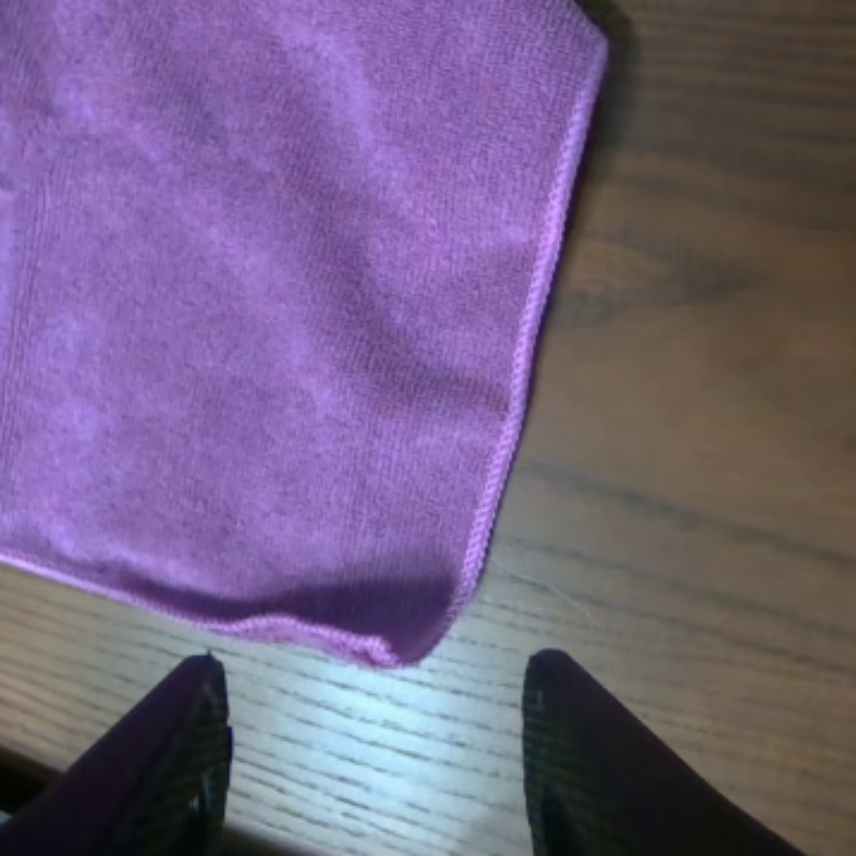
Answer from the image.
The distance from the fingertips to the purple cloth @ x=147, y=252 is 184 mm.
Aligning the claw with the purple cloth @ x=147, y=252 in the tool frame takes 69 mm to the left and 21 mm up.
